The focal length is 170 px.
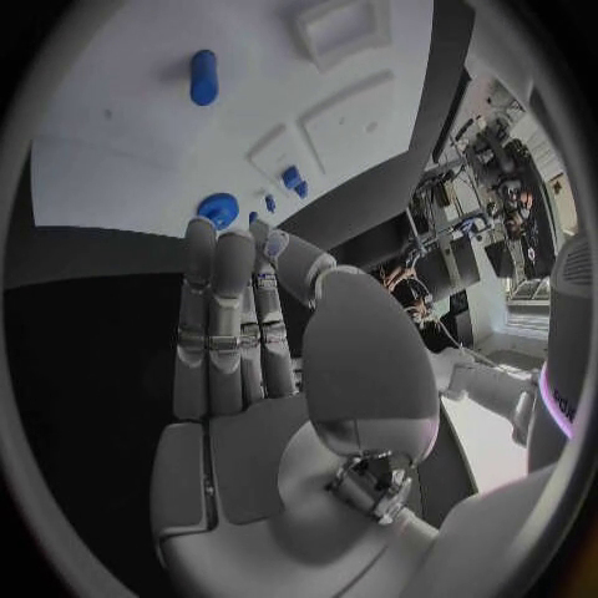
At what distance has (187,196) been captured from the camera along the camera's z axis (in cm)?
16.5

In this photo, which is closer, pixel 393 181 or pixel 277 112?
pixel 277 112

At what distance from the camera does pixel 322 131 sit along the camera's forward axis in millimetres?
158

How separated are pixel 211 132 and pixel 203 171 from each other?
44 millimetres

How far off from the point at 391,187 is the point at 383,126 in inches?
9.02

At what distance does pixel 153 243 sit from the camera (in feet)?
0.654

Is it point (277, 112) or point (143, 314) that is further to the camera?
point (143, 314)

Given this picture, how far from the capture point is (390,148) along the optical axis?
0.693 ft

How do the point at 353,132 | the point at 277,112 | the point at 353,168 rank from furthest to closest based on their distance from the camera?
the point at 353,168
the point at 353,132
the point at 277,112

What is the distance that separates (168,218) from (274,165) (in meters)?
0.151

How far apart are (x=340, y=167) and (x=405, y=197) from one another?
0.368m

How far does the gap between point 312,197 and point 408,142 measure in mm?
196

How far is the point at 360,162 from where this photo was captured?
0.766ft

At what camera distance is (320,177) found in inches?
9.56

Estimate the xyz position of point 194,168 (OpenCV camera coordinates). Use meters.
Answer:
(-0.105, -0.110, 0.138)

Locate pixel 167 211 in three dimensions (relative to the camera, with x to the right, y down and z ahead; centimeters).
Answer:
(-16.1, -8.9, 16.6)

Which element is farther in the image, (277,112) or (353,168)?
(353,168)

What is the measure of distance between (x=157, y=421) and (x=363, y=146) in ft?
1.596

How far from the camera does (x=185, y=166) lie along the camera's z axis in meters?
0.129

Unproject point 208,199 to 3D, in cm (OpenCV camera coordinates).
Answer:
(-11.0, -10.1, 18.5)

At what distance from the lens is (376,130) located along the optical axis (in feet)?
0.556

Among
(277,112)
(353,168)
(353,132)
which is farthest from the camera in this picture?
(353,168)

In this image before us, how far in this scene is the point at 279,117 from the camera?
0.128m
